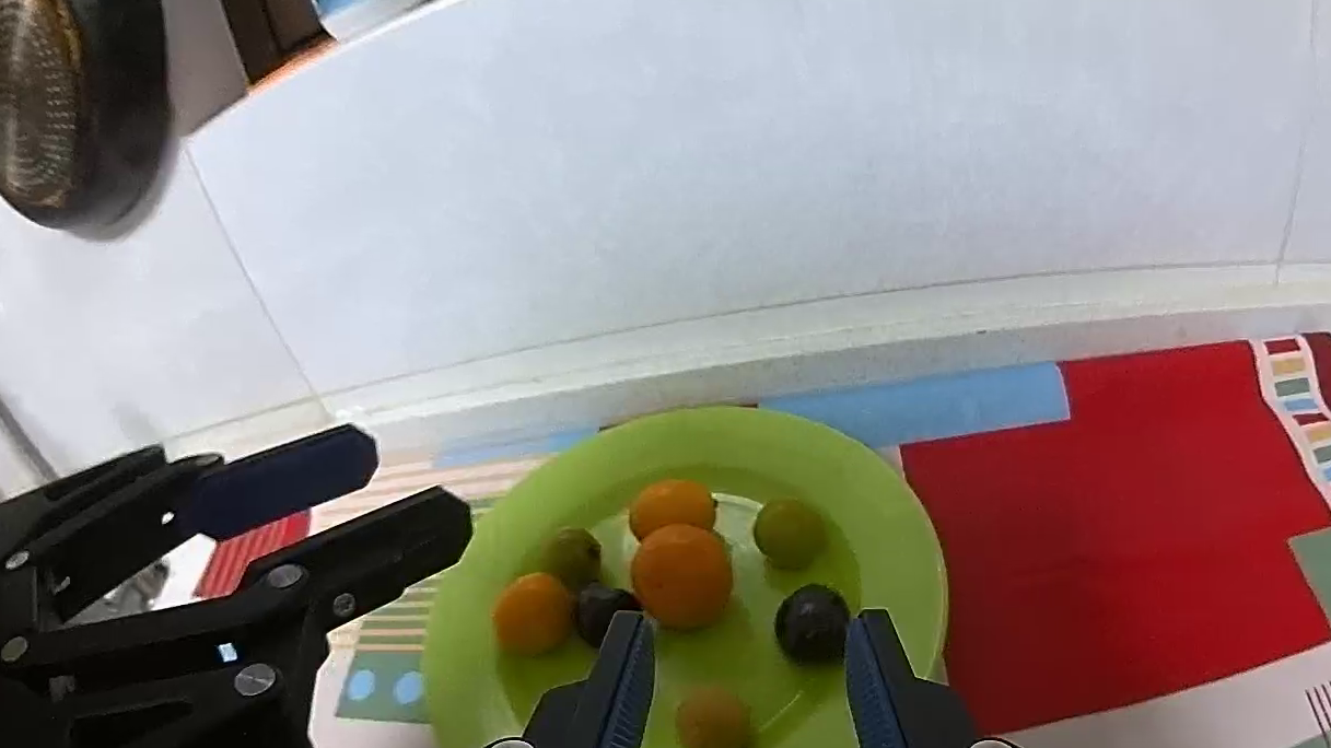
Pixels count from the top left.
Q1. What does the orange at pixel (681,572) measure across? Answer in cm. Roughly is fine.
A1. about 4 centimeters

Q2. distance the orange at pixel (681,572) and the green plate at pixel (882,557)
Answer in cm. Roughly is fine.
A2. about 8 centimeters

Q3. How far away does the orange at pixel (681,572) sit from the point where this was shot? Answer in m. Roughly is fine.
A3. about 0.25 meters

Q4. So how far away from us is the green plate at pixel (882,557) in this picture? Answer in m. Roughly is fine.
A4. about 0.26 meters

